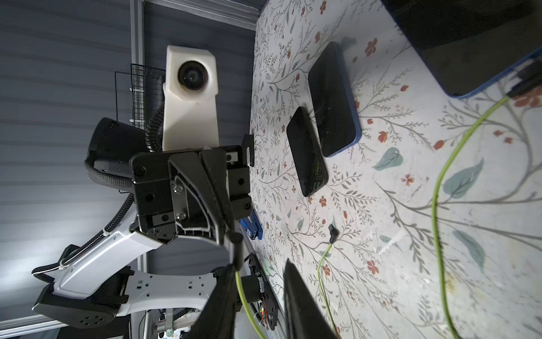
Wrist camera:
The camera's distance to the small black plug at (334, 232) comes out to 26.8 centimetres.
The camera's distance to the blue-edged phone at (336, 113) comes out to 26.3 centimetres.
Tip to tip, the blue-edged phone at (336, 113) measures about 14.7 centimetres.
